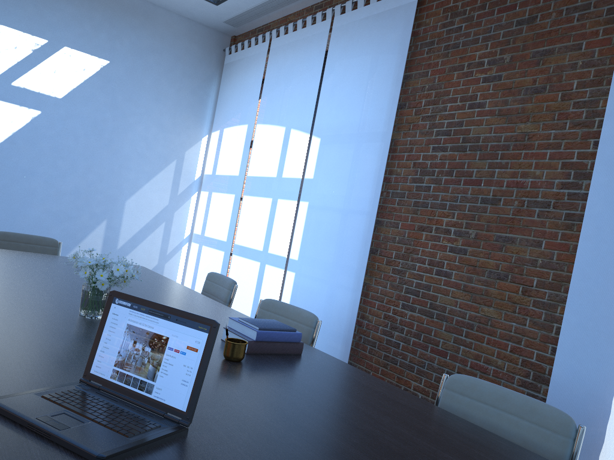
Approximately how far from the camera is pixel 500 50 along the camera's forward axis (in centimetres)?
398

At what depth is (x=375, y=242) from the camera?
4.78 meters

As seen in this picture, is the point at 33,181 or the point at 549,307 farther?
the point at 33,181

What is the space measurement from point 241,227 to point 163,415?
5.35 m

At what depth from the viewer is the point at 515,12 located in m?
3.92

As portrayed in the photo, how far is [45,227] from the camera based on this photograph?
22.0 ft

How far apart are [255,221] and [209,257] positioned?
3.93 ft

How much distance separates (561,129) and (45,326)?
3.25m

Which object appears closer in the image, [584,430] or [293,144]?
[584,430]

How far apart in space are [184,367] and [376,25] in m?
4.54

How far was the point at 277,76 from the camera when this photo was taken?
21.1 feet

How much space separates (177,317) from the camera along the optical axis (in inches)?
55.1

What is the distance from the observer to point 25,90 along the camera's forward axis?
6373mm

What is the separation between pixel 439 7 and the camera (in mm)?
4539

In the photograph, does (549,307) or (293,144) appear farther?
(293,144)

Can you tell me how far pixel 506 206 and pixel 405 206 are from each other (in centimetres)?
97

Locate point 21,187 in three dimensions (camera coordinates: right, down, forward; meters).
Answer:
(-3.49, -0.77, 6.48)

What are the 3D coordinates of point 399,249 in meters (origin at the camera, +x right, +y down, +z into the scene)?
(0.79, -0.01, 4.53)

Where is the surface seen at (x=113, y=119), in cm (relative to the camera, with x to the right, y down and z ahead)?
(-255, -174, 700)

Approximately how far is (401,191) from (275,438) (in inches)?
137

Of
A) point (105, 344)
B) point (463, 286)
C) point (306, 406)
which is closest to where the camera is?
point (105, 344)

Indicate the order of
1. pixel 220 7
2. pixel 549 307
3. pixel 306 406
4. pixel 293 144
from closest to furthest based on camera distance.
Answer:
pixel 306 406
pixel 549 307
pixel 293 144
pixel 220 7

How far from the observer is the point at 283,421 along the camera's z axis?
152cm
